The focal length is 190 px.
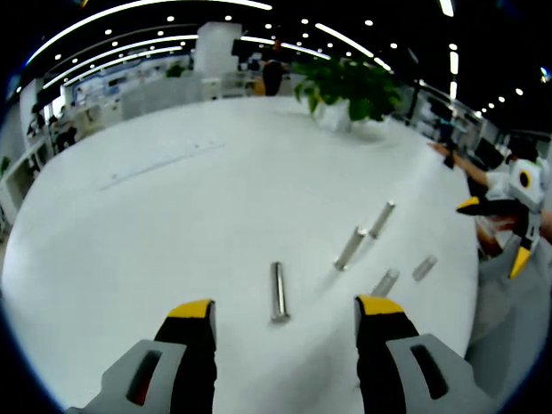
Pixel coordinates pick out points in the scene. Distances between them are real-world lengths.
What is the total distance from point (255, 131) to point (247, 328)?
1.528 ft

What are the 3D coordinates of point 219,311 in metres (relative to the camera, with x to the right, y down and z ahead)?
(-0.051, 0.092, 0.144)

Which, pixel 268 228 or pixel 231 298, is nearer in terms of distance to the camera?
pixel 231 298

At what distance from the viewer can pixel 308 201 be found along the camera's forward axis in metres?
0.274

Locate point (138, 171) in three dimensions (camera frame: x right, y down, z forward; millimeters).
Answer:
(-268, -71, 293)

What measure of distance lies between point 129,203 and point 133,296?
6.23 inches

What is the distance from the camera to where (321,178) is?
0.327 metres

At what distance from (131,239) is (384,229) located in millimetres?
347

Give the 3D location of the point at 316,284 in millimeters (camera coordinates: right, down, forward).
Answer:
(40, 77, 175)

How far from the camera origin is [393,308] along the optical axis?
3.06 inches

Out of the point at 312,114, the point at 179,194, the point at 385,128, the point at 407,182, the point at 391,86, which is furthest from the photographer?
the point at 385,128

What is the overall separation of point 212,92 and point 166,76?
82.2cm

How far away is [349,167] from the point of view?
37.8 cm

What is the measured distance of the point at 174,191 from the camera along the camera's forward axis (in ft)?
0.848

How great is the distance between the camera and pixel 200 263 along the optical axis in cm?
17.8

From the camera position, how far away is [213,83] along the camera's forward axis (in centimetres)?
218.7

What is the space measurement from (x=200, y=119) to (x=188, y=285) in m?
0.565

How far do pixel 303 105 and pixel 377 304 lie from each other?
1019 mm

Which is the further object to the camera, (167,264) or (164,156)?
(164,156)

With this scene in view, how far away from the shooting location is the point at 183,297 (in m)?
0.147

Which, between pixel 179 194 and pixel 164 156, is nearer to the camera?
pixel 179 194

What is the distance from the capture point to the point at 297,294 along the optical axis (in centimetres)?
16.5

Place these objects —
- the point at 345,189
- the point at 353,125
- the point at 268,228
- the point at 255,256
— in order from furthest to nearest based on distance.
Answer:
the point at 353,125, the point at 345,189, the point at 268,228, the point at 255,256
